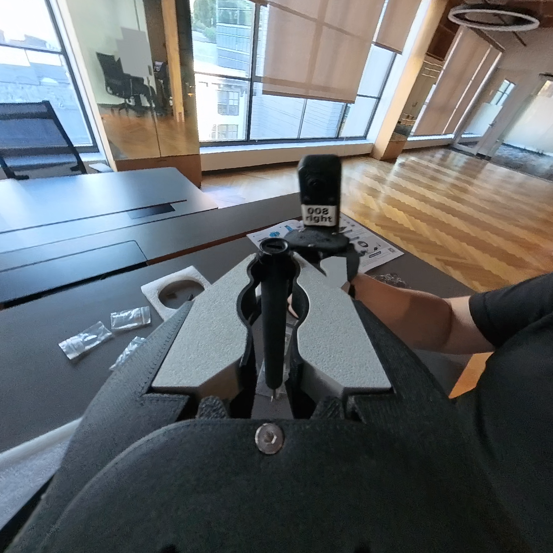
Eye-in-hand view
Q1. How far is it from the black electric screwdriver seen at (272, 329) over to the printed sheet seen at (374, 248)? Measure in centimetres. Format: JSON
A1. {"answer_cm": 67.8}

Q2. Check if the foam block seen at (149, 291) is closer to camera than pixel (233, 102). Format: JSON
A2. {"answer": true}

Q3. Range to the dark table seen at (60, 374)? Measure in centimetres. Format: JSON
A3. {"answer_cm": 34.5}

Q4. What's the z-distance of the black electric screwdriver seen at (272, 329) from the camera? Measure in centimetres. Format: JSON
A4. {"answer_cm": 14.9}

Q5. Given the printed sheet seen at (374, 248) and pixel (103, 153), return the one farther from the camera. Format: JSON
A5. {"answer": "pixel (103, 153)"}

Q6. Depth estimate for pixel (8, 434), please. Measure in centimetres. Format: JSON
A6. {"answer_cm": 28.9}

